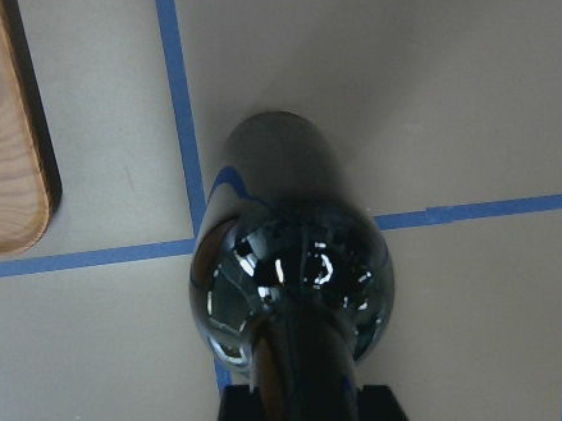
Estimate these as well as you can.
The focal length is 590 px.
The difference in camera distance, pixel (264, 113) minus pixel (243, 411), is 20 centimetres.
